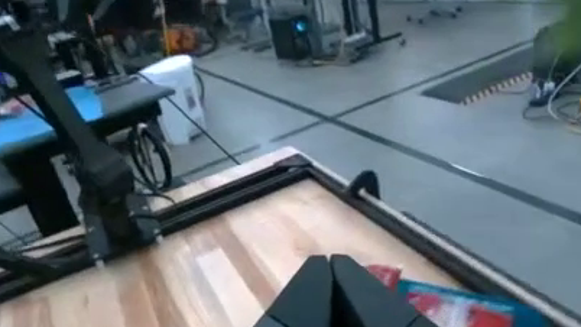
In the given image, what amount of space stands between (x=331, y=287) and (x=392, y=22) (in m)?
6.223

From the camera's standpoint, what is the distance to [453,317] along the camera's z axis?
47.3cm

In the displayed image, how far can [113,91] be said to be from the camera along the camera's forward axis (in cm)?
139.3

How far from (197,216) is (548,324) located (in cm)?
61.6

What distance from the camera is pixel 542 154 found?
2.730 meters

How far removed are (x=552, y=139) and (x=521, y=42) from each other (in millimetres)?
2134

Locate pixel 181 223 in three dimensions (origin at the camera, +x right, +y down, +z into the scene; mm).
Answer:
(-211, 117, 887)

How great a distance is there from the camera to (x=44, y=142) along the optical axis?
3.596ft

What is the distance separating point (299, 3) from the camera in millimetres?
5396

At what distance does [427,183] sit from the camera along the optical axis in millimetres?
2707

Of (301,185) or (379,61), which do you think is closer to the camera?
(301,185)

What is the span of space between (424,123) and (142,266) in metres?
2.943

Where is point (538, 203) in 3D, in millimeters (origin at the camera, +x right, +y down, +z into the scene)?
(1240, 202, 2329)

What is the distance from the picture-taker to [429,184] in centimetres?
270.0

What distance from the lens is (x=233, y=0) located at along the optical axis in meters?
6.108

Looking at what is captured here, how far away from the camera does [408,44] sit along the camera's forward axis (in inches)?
211.63

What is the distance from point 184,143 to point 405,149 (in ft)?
6.066

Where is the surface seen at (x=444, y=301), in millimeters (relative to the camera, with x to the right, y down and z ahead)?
(165, 148, 490)

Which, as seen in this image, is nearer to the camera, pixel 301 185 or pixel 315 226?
pixel 315 226

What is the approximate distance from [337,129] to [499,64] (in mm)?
1713

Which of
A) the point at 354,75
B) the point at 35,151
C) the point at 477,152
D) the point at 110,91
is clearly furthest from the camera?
the point at 354,75

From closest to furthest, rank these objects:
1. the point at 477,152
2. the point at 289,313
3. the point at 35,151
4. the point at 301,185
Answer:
the point at 289,313 < the point at 301,185 < the point at 35,151 < the point at 477,152

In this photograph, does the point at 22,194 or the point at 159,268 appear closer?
the point at 159,268
